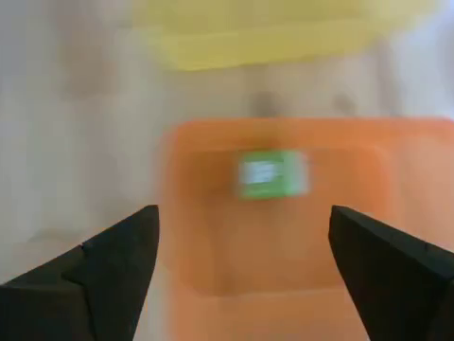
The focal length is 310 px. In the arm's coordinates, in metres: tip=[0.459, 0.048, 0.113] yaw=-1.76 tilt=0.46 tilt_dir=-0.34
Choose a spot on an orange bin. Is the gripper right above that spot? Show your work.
Orange bin: pixel (421, 189)
Going straight down, the gripper lands at: (224, 211)
Offset right in the picture ≈ 0.164 m
Offset up in the picture ≈ 0.017 m
Picture right, in the arm's axes = (cos(yaw), sin(yaw)) = (cos(-1.76), sin(-1.76)) = (-0.188, -0.982)
Picture up, in the arm's axes = (-sin(yaw), cos(yaw)) = (0.982, -0.188)
Move = offset right × picture right + offset up × picture up = 0.164 × (-0.188, -0.982) + 0.017 × (0.982, -0.188) = (-0.014, -0.164) m
New position = tip + move = (0.459, 0.048) + (-0.014, -0.164) = (0.445, -0.116) m
Length of the move = √((-0.014)² + (-0.164)²) = 0.165 m
Lined up (within 0.02 m)? 0.165 ≥ 0.02, so no
